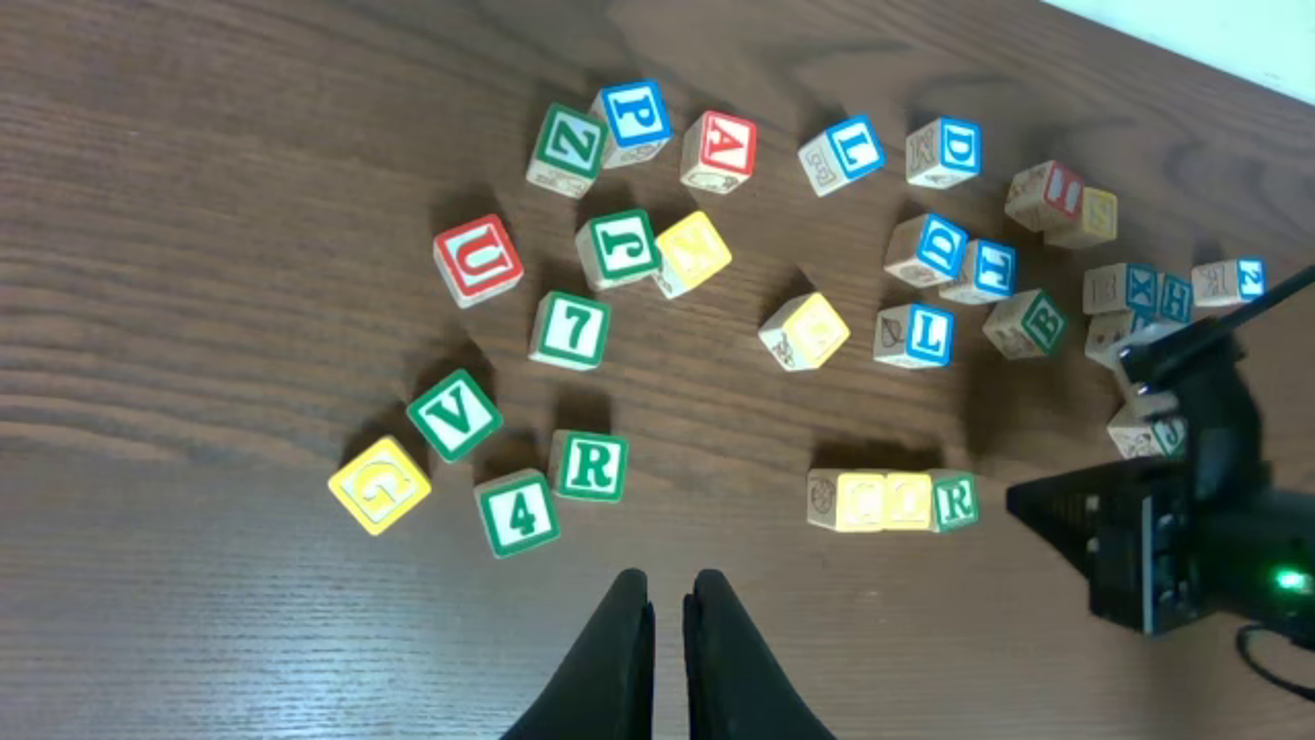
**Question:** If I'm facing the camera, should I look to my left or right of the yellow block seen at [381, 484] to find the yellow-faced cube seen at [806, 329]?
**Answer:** left

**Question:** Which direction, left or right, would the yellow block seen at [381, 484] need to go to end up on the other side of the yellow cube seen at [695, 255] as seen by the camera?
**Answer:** right

